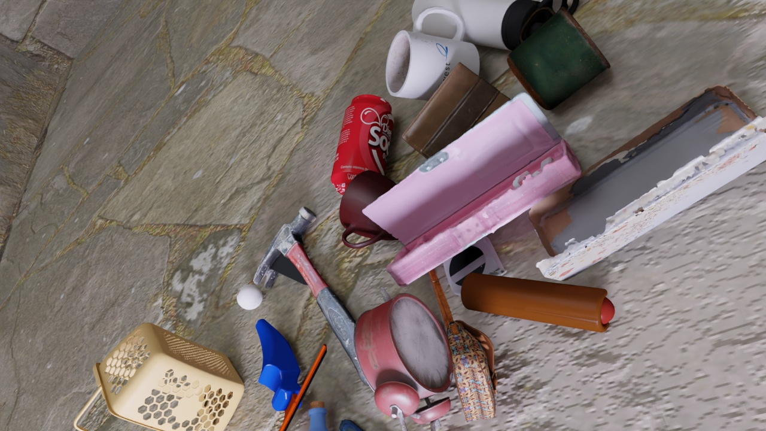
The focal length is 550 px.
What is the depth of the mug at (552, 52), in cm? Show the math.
Endpoints: (522, 85), (588, 35)
Actual size: about 9.4 cm
Apparent size = sqrt((588 - 522)^2 + (85 - 35)^2) = 83 px
Distance = focal length * actual size / apparent size = 550 * 9.4 / 83 = 62.3 cm
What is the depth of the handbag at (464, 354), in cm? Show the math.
Endpoints: (432, 269), (468, 421)
Actual size: about 16.5 cm
Apparent size = sqrt((468 - 432)^2 + (421 - 269)^2) = 156 px
Distance = focal length * actual size / apparent size = 550 * 16.5 / 156 = 58.2 cm
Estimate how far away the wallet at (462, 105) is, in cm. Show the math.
Endpoints: (485, 80), (423, 156)
Actual size: about 12.2 cm
Apparent size = sqrt((485 - 423)^2 + (156 - 80)^2) = 98 px
Distance = focal length * actual size / apparent size = 550 * 12.2 / 98 = 68.5 cm
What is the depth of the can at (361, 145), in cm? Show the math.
Endpoints: (362, 94), (342, 195)
Actual size: about 15.0 cm
Apparent size = sqrt((362 - 342)^2 + (195 - 94)^2) = 103 px
Distance = focal length * actual size / apparent size = 550 * 15.0 / 103 = 80.1 cm
